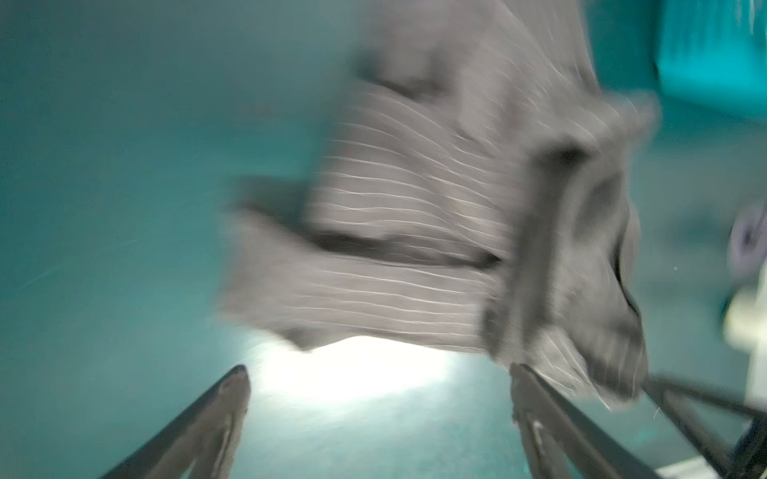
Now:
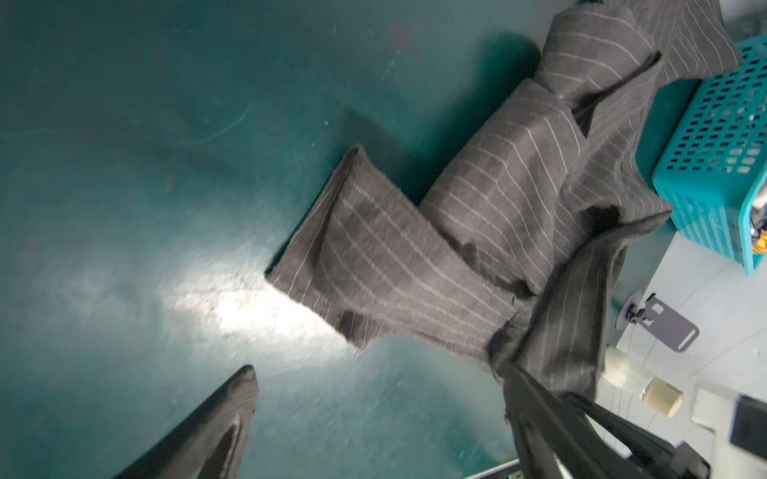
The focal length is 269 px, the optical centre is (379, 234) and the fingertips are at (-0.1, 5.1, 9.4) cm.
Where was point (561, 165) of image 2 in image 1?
[420, 136]
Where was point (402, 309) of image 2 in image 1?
[319, 310]
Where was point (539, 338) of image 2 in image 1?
[529, 306]
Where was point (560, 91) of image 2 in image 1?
[385, 75]
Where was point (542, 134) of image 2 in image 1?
[380, 122]
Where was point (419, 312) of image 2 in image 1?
[342, 310]
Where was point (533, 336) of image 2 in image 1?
[517, 307]
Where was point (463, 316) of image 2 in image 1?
[405, 305]
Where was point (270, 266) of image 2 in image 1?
[223, 304]
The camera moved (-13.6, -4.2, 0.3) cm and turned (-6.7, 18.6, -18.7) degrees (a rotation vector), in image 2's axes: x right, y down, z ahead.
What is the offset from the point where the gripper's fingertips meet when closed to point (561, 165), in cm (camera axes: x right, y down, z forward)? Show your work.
Match in image 1: (420, 136)
Lens distortion: small
Corrected for the turn = (420, 136) rotated by (6.7, -18.6, 18.7) degrees = (369, 106)
Parallax in x = 369 - 561 = -192 px
Pixels from centre = 369 - 379 = -10 px
Depth = (focal length * move right - pixels from centre * move ahead) / parallax = (269 * (-13.6) - (-10) * 0.3) / (-192) = (-3658.4 - (-3)) / (-192) = -3655.4 / (-192) = 19.0 cm
Right of the camera: about 12.8 cm
Down from the camera: about -4.6 cm
Offset = (right, down, depth) - fingertips = (12.8, -4.6, 19.0) - (-0.1, 5.1, 9.4) = (12.9, -9.7, 9.6) cm
Is that point where the fingertips would close? no
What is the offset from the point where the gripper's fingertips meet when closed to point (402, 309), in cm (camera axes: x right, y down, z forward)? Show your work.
Match in image 1: (319, 310)
Lens distortion: small
Corrected for the turn = (319, 310) rotated by (6.7, -18.6, 18.7) degrees = (200, 245)
Parallax in x = 200 - 402 = -202 px
Pixels from centre = 200 - 379 = -179 px
Depth = (focal length * move right - pixels from centre * move ahead) / parallax = (269 * (-13.6) - (-179) * 0.3) / (-202) = (-3658.4 - (-53.7)) / (-202) = -3604.7 / (-202) = 17.8 cm
Right of the camera: about 1.5 cm
Down from the camera: about 4.7 cm
Offset = (right, down, depth) - fingertips = (1.5, 4.7, 17.8) - (-0.1, 5.1, 9.4) = (1.6, -0.4, 8.4) cm
Is that point where the fingertips would close? no
